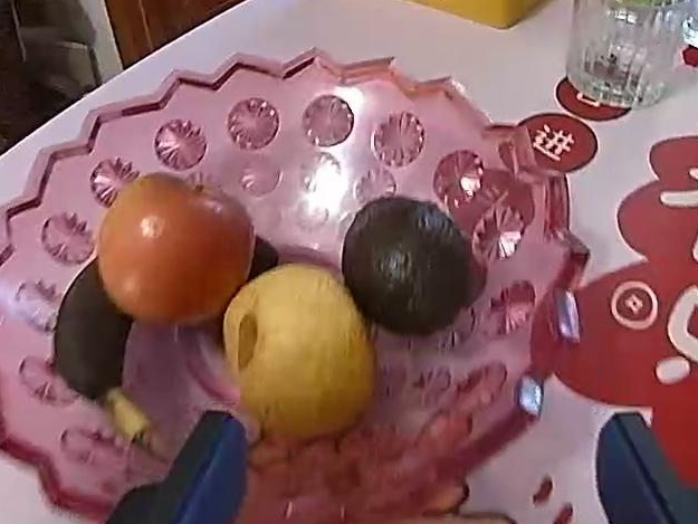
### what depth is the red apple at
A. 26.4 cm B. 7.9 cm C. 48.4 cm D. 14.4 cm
A

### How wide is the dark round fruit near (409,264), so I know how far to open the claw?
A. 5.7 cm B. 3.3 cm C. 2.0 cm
A

